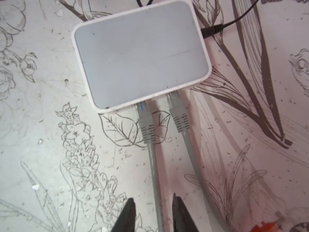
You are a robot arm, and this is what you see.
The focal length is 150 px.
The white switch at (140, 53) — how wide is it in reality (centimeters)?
7.0
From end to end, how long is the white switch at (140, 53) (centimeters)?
10.5
